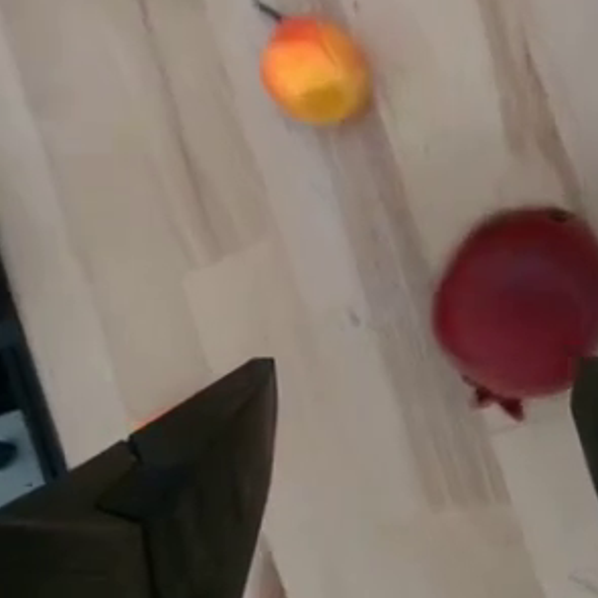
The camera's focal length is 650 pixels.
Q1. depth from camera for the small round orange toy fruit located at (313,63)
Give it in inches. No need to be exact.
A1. Looks like 7 inches.

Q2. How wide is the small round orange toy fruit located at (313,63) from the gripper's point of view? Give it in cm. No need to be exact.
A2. It's about 3 centimetres across.

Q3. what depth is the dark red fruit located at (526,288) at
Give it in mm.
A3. Estimated at 146 millimetres.

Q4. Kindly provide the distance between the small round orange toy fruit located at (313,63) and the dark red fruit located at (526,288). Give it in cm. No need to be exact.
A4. I get 8 centimetres.

